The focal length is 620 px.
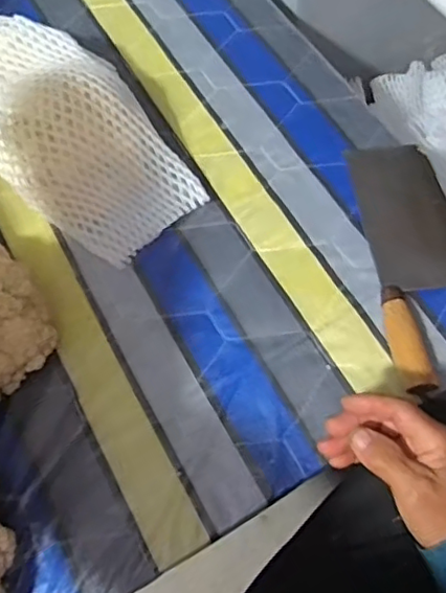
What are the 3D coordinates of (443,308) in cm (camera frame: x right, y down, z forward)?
(22.1, 1.0, 62.8)

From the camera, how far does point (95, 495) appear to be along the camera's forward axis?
1.845 feet

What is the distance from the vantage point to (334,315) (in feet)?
2.070

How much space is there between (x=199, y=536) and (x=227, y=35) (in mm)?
605

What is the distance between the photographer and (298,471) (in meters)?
0.569

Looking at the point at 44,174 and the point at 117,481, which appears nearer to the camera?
the point at 117,481

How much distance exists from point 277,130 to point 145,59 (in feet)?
0.674

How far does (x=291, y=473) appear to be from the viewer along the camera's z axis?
568mm

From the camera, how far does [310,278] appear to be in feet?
2.129

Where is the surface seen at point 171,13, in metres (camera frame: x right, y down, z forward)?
(-0.071, -0.386, 0.816)

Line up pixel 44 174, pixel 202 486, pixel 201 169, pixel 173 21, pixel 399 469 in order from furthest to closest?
1. pixel 173 21
2. pixel 201 169
3. pixel 44 174
4. pixel 202 486
5. pixel 399 469

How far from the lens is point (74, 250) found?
66.8 centimetres

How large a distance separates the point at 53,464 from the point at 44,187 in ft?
0.879

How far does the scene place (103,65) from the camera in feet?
2.208

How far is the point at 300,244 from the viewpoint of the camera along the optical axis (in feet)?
2.180

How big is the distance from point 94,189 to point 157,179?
6.7 cm

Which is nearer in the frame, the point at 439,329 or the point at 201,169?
the point at 439,329

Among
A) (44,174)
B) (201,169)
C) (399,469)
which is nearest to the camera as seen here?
(399,469)

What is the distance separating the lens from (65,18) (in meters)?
0.819

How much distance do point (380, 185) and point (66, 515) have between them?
1.505 feet

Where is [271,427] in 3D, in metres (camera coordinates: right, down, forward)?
(0.045, 0.118, 0.582)

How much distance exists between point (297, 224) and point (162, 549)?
1.134 ft

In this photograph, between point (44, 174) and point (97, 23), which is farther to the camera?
point (97, 23)
